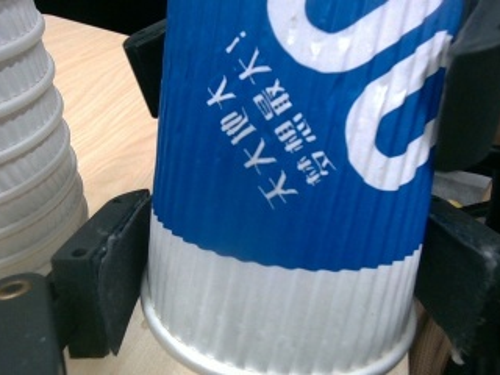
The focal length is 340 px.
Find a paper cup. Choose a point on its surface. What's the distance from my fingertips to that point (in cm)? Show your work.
Where the fingertips would meet: at (268, 210), depth ≈ 11.4 cm
Paper cup: at (302, 89), depth ≈ 5.3 cm
Forward = object depth − fingertip depth = 5.3 − 11.4 = -6.1 cm
Right of the fingertips ≈ 0.0 cm
Down from the fingertips ≈ -2.3 cm
Straight-line distance = √(forward² + right² + down²) = √((-6.1)² + 0.0² + (-2.3)²) = 6.5 cm
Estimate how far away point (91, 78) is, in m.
0.420
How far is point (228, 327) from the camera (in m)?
0.066
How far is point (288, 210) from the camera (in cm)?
5.8
